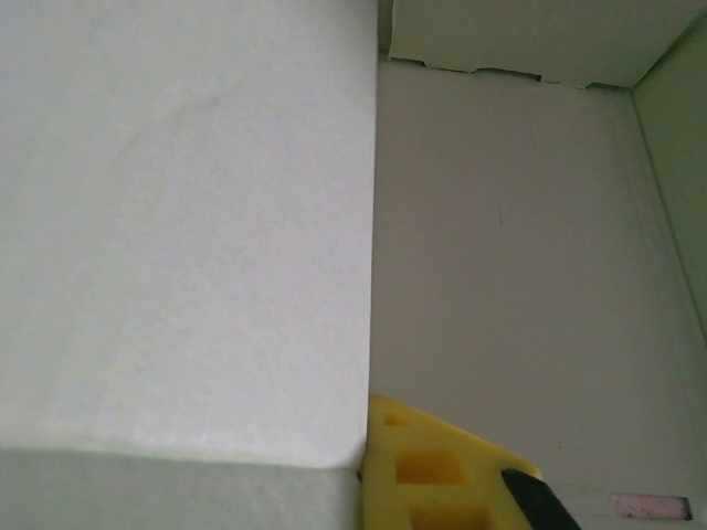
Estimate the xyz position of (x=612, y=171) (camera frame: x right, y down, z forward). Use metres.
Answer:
(0.087, -0.031, 0.143)

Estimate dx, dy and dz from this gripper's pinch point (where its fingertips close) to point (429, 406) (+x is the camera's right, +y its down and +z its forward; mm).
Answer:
(17, 1, 13)

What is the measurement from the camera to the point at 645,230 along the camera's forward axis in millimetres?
135

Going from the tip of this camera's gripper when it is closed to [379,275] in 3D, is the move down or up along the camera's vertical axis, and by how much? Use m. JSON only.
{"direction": "up", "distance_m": 0.031}

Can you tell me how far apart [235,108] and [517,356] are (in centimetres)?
9.1

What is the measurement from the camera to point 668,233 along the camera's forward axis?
0.135 m

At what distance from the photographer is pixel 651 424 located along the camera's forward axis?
0.360 ft

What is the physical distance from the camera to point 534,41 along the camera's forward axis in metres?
0.145

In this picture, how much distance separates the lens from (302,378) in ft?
0.227

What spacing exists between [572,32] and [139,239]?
0.488ft

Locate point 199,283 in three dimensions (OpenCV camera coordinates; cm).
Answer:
(-2.5, 0.3, 6.9)

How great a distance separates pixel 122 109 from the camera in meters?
0.077

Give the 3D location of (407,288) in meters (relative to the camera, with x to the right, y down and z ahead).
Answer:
(0.015, 0.007, 0.118)

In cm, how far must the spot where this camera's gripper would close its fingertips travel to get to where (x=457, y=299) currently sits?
4.5

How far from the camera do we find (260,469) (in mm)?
63

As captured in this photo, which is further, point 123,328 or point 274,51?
point 274,51

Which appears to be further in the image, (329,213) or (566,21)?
(566,21)

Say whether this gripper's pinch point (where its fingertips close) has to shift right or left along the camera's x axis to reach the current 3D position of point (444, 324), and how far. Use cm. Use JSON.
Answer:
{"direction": "right", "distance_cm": 2.3}

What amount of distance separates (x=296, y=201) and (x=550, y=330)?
81 mm

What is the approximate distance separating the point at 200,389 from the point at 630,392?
109mm

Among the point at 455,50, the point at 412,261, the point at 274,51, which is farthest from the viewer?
the point at 455,50

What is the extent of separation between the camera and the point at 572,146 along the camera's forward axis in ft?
0.480

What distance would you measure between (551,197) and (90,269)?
5.02 inches

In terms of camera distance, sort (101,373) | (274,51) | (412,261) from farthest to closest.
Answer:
(412,261) → (274,51) → (101,373)

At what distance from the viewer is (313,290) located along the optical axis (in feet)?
0.242

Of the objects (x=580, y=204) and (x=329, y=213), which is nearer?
(x=329, y=213)

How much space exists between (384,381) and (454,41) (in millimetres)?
116
